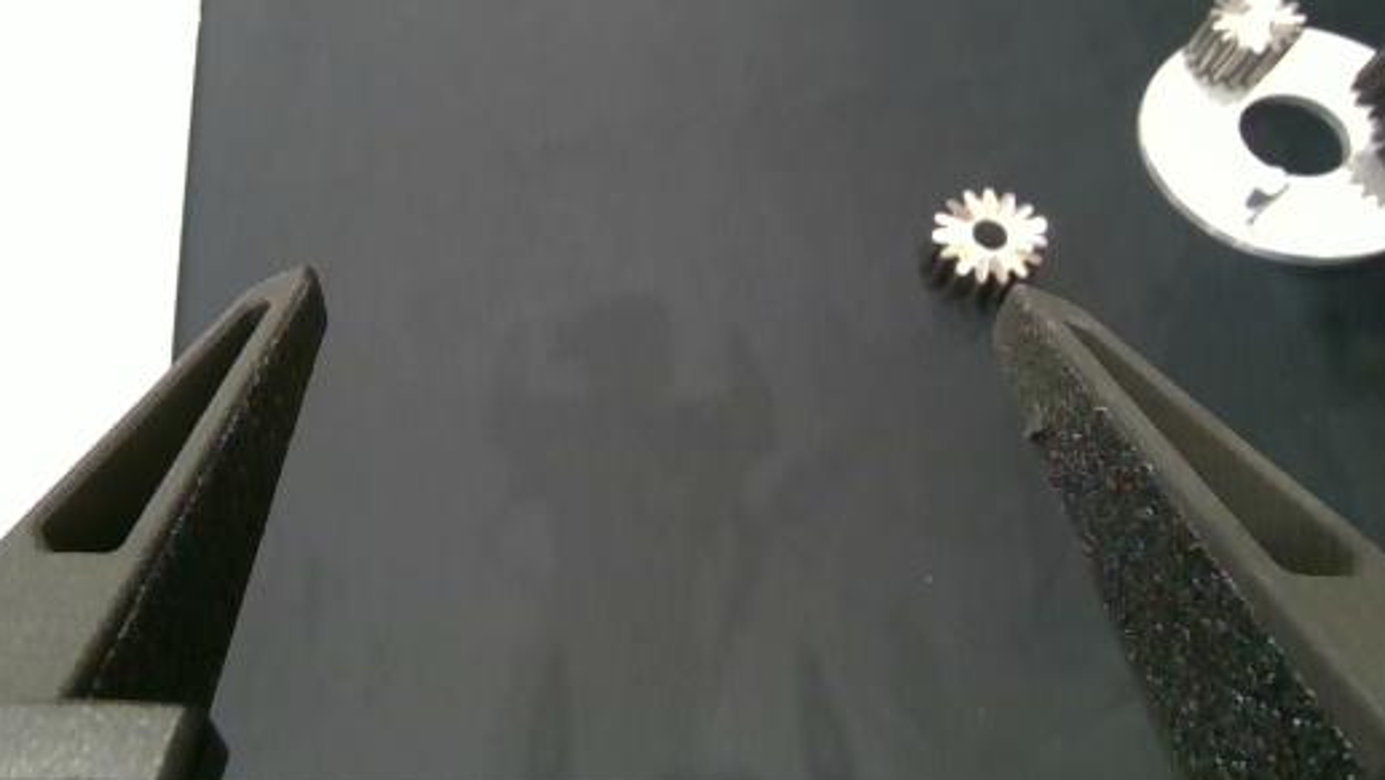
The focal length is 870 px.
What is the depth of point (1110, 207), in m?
0.43
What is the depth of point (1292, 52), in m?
0.45
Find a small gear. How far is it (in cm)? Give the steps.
Position in the image: (1247, 36)
Endpoints: (1210, 5), (1271, 66)
Apparent size = sqrt((1271 - 1210)^2 + (66 - 5)^2) = 86 px
True size: about 4.2 cm
Distance = focal length * true size / apparent size = 870 * 4.2 / 86 = 42.5 cm
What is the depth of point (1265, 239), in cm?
41.1
